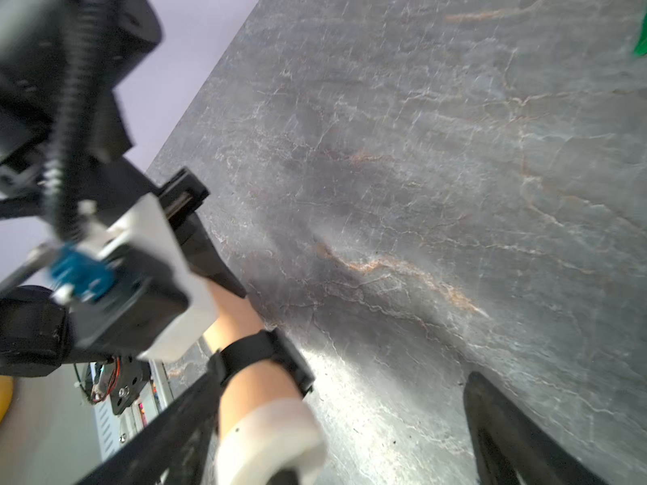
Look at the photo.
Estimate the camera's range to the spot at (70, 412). 456 mm.
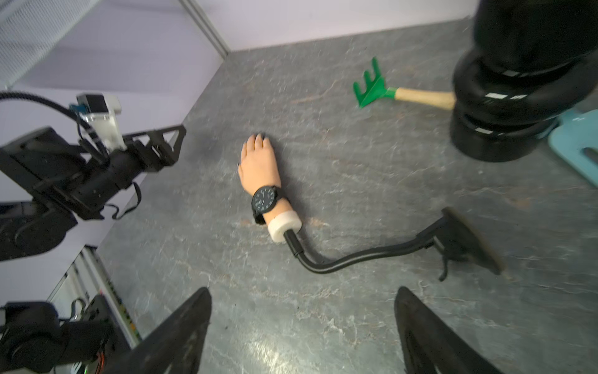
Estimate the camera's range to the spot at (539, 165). 231 mm.
